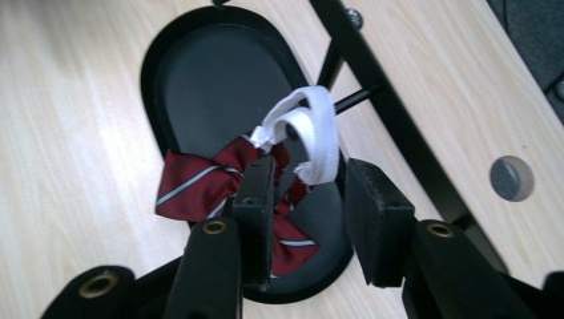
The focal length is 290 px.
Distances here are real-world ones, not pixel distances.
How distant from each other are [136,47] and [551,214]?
0.482m

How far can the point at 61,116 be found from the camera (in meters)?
0.302

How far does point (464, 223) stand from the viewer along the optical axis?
0.384 feet

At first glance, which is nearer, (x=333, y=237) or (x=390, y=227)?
(x=390, y=227)

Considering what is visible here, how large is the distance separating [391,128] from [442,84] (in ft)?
0.808

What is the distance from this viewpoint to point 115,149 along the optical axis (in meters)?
0.298

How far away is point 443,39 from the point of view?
13.13 inches

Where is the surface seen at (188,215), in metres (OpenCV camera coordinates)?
(-0.083, 0.050, 0.256)

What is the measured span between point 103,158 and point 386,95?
0.289 metres

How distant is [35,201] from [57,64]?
147mm

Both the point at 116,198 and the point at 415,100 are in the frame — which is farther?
the point at 415,100

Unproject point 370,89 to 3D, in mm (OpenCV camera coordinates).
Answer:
(37, -29, 121)

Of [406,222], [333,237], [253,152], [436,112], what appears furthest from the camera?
[436,112]

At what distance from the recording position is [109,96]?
0.307 metres

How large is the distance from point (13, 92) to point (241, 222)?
36.8 centimetres

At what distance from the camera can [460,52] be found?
1.088 ft

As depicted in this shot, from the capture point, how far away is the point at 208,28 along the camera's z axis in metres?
0.321

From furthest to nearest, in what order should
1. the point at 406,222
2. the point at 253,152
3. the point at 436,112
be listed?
the point at 436,112
the point at 253,152
the point at 406,222

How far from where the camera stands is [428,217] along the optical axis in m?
0.298

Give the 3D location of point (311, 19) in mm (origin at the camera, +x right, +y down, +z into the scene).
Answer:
(35, -161, 331)

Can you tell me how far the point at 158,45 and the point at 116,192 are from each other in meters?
0.159

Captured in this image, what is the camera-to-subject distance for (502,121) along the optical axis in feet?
1.048

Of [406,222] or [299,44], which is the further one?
[299,44]
